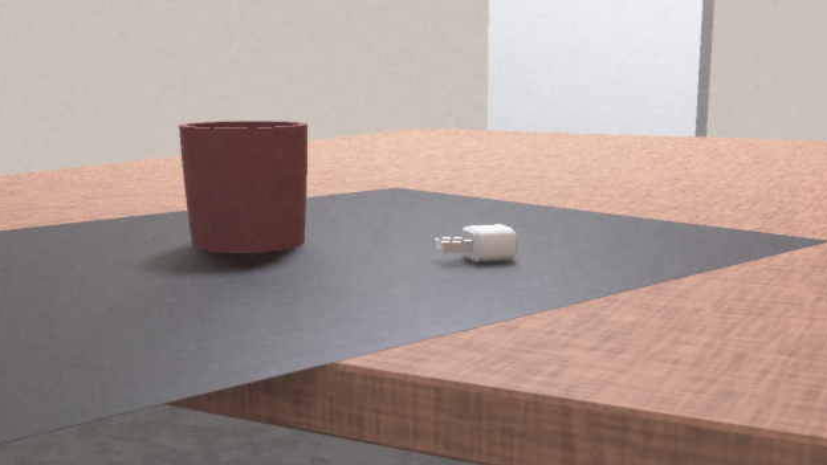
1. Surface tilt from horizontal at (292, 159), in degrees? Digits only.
88
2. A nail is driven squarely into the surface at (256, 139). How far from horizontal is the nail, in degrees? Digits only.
1
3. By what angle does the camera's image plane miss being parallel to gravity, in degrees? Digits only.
9
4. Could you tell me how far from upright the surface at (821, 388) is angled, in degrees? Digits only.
90
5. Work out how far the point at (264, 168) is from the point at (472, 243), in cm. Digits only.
13.0
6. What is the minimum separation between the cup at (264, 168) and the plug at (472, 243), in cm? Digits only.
9.4
